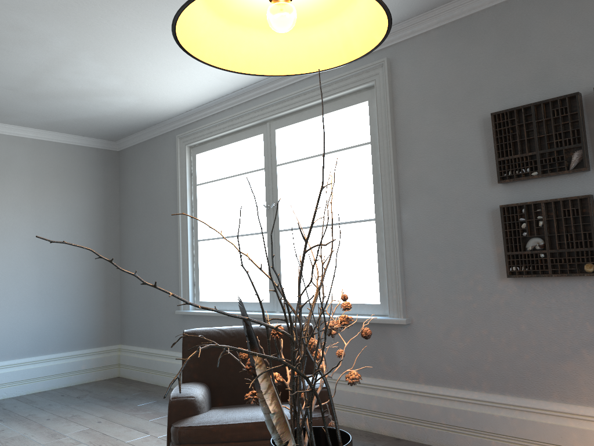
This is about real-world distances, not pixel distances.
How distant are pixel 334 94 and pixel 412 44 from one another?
2.26ft

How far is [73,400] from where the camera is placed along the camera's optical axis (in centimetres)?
484

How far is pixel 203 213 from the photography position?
530cm

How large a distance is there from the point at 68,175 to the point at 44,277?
1.15m

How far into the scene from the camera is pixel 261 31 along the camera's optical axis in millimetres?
1386

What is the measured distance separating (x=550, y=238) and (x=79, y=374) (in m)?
4.93

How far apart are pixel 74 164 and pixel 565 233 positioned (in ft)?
16.6

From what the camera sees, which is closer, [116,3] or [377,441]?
[116,3]

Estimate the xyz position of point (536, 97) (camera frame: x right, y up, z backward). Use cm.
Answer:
(135, 69, -290)

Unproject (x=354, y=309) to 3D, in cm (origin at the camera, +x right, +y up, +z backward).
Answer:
(42, -66, -376)

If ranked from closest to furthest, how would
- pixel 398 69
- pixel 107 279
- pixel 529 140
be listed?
pixel 529 140 < pixel 398 69 < pixel 107 279

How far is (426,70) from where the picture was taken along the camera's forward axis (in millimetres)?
3388

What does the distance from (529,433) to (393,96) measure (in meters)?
2.24

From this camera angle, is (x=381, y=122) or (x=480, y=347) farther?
(x=381, y=122)

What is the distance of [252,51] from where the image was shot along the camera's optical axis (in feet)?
4.60

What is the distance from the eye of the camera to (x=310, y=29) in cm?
138

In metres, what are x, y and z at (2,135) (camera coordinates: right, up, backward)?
(-3.04, 0.87, -5.29)

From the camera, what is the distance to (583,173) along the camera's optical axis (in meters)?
2.72

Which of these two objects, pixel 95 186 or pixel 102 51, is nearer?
pixel 102 51

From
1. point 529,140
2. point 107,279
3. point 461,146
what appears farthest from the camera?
point 107,279

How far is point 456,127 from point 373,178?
71cm

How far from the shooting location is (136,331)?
577cm

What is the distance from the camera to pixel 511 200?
298 cm
